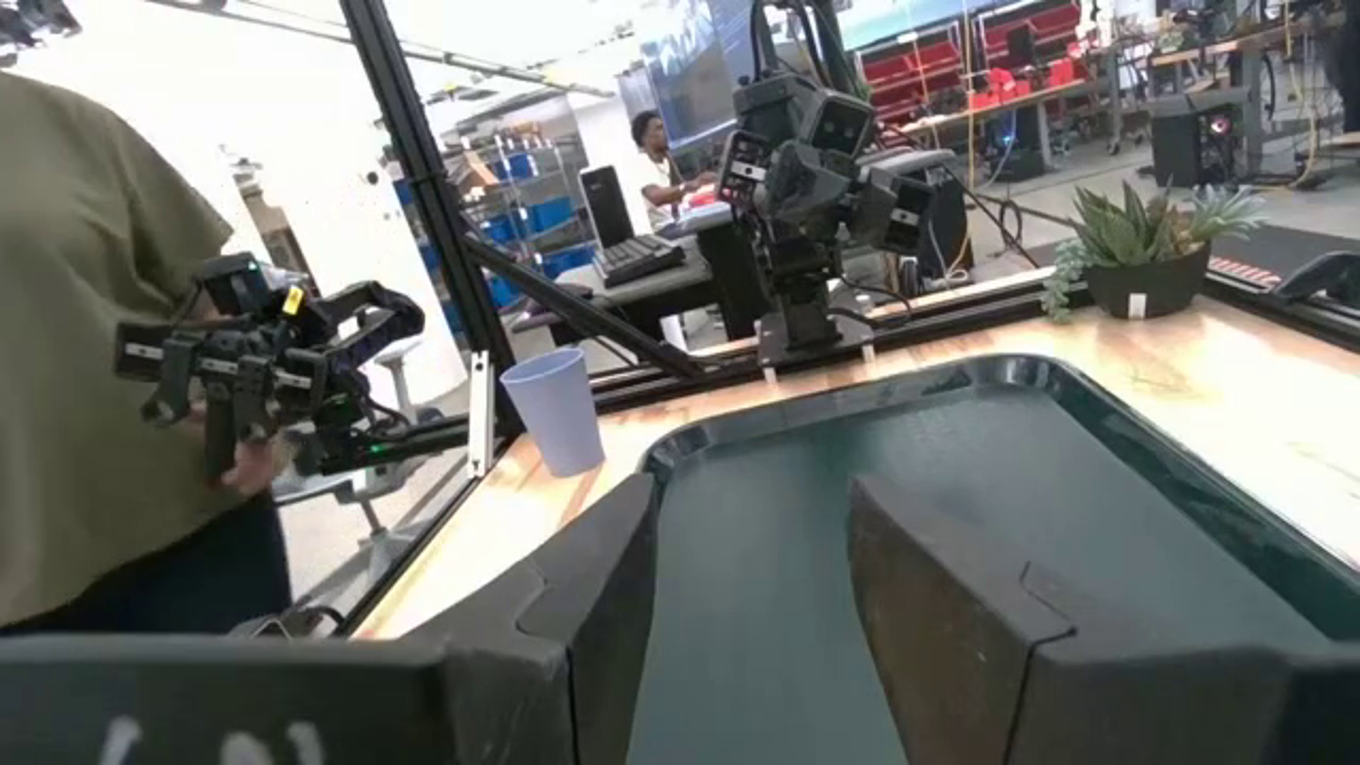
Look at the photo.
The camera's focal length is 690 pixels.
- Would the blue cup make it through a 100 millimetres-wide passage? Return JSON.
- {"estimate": true}
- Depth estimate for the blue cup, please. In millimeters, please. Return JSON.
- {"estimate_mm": 684}
